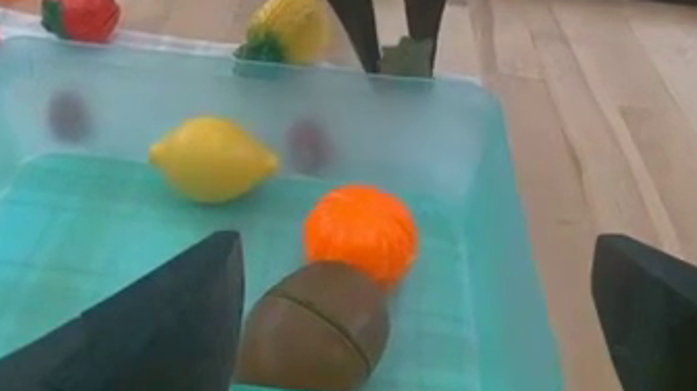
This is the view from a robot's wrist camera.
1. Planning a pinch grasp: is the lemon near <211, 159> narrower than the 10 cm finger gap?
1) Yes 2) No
1
